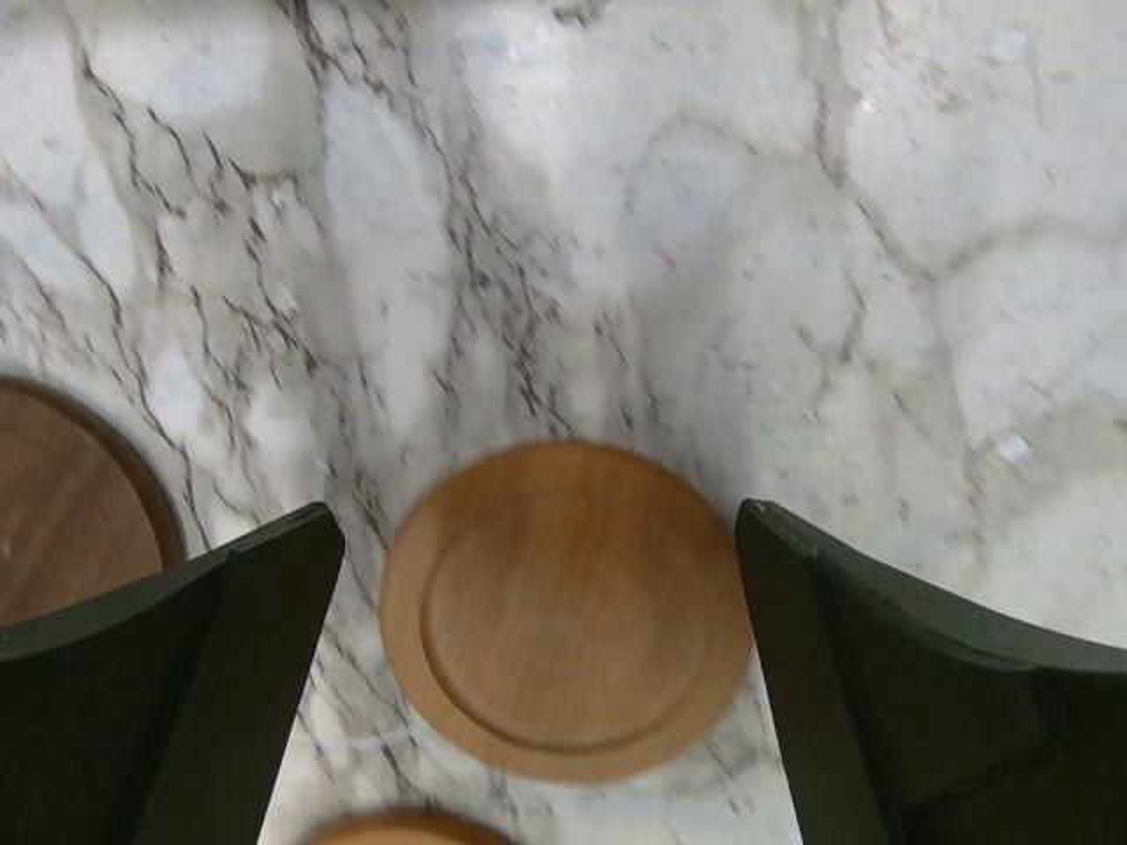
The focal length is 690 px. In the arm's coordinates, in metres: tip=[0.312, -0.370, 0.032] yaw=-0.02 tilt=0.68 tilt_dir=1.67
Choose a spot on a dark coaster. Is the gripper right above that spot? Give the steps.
Dark coaster: at (62, 520)
Where the gripper would land: (541, 506)
Error right in the image ~ -0.118 m
Error up in the image ~ -0.005 m
Image right, in the arm's axes = (cos(yaw), sin(yaw)) = (cos(-0.02), sin(-0.02)) = (1.000, -0.020)
Image up, in the arm's axes = (-sin(yaw), cos(yaw)) = (0.020, 1.000)
Move = error right * image right + error up * image up = -0.118 * (1.000, -0.020) + (-0.005) * (0.020, 1.000) = (-0.118, -0.003) m
Goal = tip + move = (0.312, -0.370) + (-0.118, -0.003) = (0.194, -0.373) m
Distance to move = sqrt((-0.118)**2 + (-0.003)**2) = 0.118 m
Lined up (within 0.02 m)? 0.118 >= 0.02, so no
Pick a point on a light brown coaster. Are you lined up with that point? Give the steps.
Light brown coaster: at (564, 608)
Where the gripper would land: (541, 506)
Error right in the image ~ 0.005 m
Error up in the image ~ -0.026 m
Image right, in the arm's axes = (cos(yaw), sin(yaw)) = (cos(-0.02), sin(-0.02)) = (1.000, -0.020)
Image up, in the arm's axes = (-sin(yaw), cos(yaw)) = (0.020, 1.000)
Move = error right * image right + error up * image up = 0.005 * (1.000, -0.020) + (-0.026) * (0.020, 1.000) = (0.004, -0.026) m
Goal = tip + move = (0.312, -0.370) + (0.004, -0.026) = (0.316, -0.396) m
Distance to move = sqrt(0.004**2 + (-0.026)**2) = 0.026 m
Lined up (within 0.02 m)? 0.026 >= 0.02, so no
